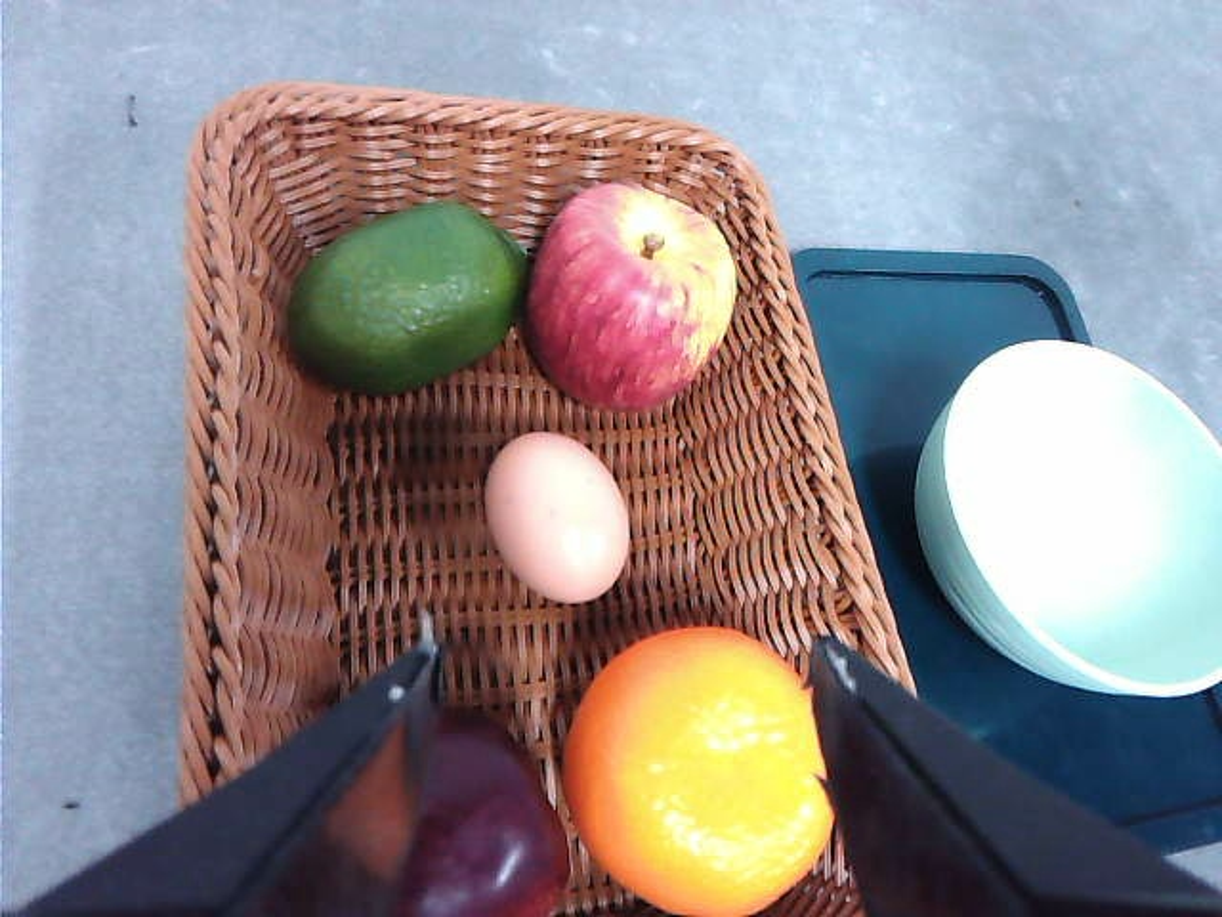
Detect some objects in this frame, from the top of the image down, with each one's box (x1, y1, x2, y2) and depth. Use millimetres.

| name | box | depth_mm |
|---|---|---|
| brown wicker basket | [181, 84, 911, 913] | 275 |
| red apple | [527, 183, 737, 409] | 273 |
| green avocado | [288, 201, 527, 394] | 267 |
| dark blue tray | [794, 248, 1222, 852] | 404 |
| white bowl | [916, 340, 1222, 695] | 379 |
| pink egg | [485, 432, 630, 604] | 265 |
| orange fruit | [563, 627, 832, 917] | 229 |
| dark purple fruit | [399, 711, 569, 917] | 207 |

